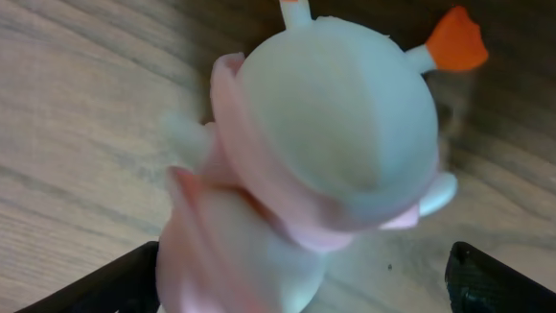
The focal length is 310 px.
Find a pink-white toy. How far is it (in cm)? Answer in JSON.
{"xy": [312, 158], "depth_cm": 7.0}
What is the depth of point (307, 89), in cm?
7.0
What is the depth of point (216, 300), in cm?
7.8
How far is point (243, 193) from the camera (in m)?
0.080
